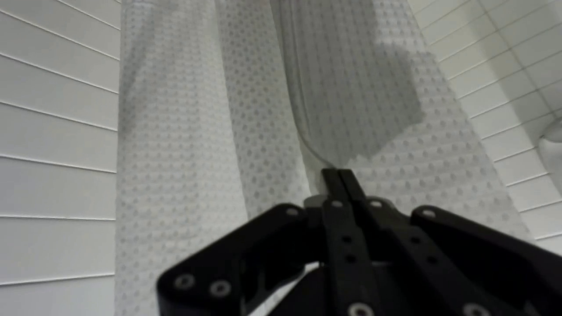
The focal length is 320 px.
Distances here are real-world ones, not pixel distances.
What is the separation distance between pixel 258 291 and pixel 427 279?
52 mm

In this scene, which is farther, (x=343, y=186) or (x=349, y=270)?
(x=343, y=186)

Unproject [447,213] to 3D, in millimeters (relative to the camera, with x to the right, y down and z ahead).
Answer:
(62, 21, 121)

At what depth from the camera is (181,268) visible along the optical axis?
90 millimetres

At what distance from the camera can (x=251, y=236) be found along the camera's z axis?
0.105 metres

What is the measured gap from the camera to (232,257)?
3.72 inches

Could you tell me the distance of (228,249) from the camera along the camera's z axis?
0.323 feet

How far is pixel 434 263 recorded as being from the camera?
8.8 centimetres

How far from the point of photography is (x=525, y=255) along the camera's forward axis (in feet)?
0.322

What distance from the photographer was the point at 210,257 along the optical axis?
9.5 cm

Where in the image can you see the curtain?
(175, 175)

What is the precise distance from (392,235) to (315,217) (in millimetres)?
34

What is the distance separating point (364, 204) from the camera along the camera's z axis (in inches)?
5.07

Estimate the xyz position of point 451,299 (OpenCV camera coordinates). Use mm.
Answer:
(38, 32, 73)

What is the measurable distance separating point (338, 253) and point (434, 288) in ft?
0.083

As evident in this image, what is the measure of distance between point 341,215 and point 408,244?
29 millimetres

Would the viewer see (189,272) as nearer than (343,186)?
Yes
